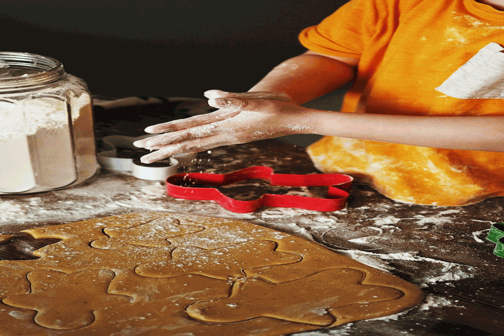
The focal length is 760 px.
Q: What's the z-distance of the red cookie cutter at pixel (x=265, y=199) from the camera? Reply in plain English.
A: In camera coordinates, the red cookie cutter at pixel (x=265, y=199) has a depth of 522mm.
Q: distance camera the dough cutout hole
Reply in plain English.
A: The camera depth at the dough cutout hole is 453mm.
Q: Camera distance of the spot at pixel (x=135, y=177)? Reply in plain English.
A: Seen from the camera, the spot at pixel (x=135, y=177) lies at a depth of 569mm.
